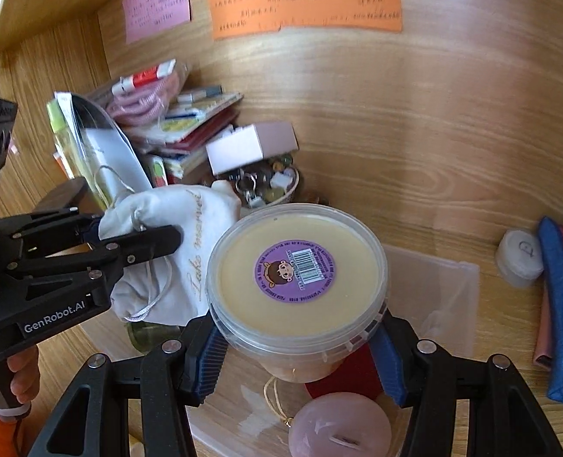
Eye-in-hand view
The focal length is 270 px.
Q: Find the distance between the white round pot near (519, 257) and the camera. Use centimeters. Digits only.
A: 19.2
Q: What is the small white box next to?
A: The small white box is next to the round container of trinkets.
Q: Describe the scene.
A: Two black grippers are working in a cluttered space with wood-grain surfaces. One holds a white cloth pouch and the other is at a round, clear-lidded tub with a purple label. Around them are stacked books and papers, a container of small trinkets, a clear plastic tray and a few other small items.
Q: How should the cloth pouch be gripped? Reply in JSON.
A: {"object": "white cloth pouch", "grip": "pinch a fold of the fabric firmly", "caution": "keep the loose cord from snagging"}
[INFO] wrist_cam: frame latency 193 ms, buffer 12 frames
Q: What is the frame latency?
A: The frame latency is 193 ms.
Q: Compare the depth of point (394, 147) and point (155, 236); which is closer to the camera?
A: point (155, 236)
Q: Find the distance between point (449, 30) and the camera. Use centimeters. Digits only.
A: 14.6
